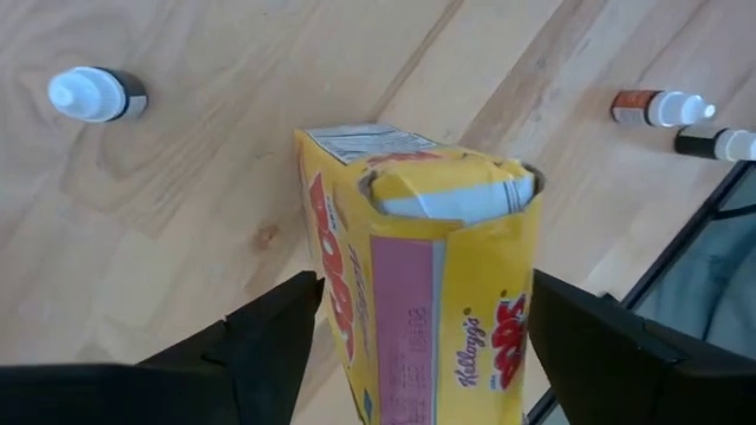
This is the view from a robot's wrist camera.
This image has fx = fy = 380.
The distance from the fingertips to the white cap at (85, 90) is 121 millimetres.
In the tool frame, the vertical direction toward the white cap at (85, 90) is up.
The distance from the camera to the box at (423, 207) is 67 millimetres.
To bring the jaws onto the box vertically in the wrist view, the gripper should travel 34 millimetres up.
